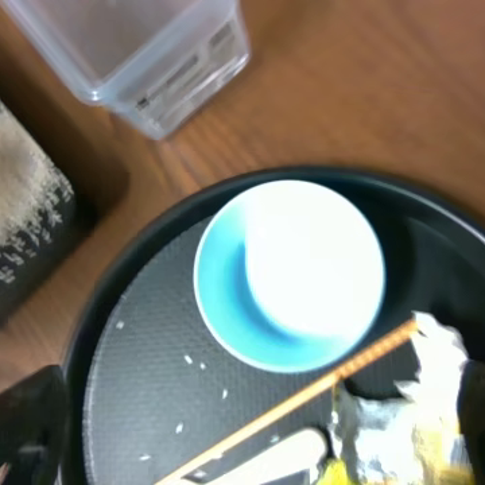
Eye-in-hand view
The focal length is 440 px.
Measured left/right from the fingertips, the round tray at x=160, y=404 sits 7.7 centimetres to the left.
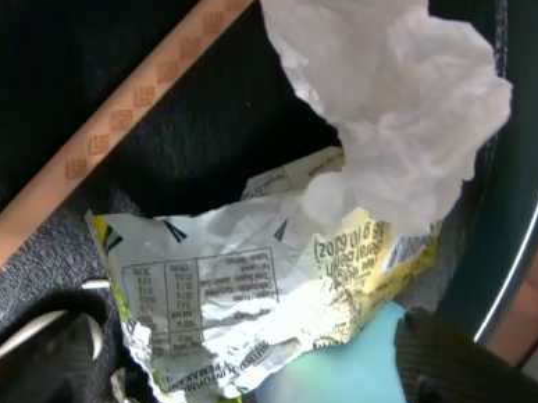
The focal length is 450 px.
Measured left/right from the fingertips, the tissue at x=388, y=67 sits 2.8 centimetres to the right.
